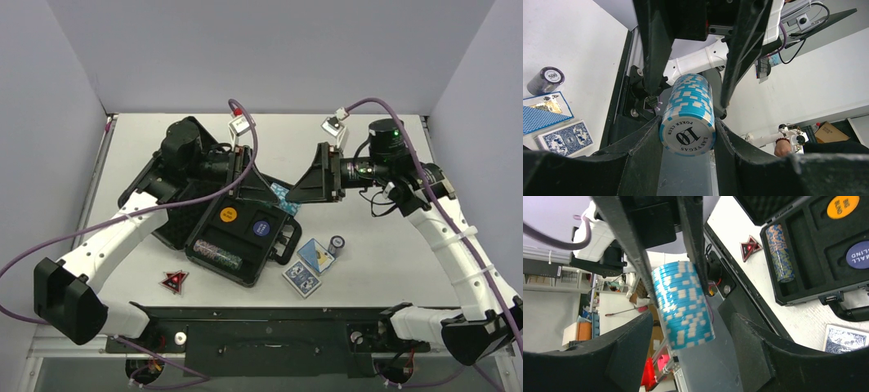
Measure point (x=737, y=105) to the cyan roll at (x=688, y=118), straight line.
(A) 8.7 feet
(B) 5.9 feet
A
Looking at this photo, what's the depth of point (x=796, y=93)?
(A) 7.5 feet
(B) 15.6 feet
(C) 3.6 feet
A
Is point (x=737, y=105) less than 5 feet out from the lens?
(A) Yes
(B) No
B
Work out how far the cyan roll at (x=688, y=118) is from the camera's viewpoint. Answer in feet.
0.4 feet.
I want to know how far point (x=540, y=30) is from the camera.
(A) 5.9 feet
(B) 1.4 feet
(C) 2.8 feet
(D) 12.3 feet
B
